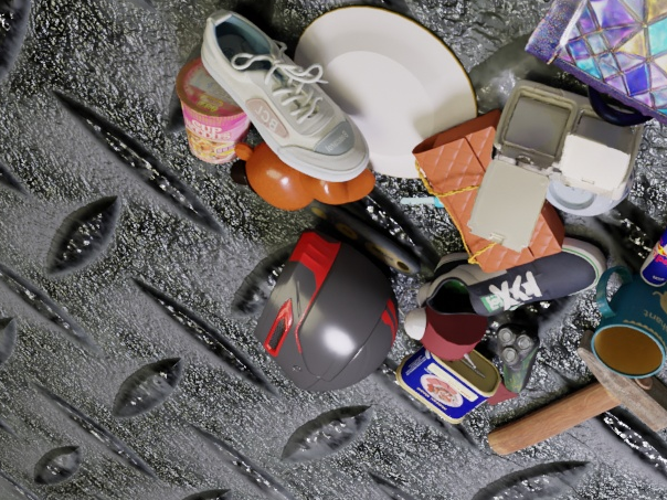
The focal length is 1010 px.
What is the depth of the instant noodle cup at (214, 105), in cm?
122.0
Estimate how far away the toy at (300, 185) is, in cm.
121.8
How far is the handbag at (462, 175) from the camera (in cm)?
114.0
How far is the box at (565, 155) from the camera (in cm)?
97.9
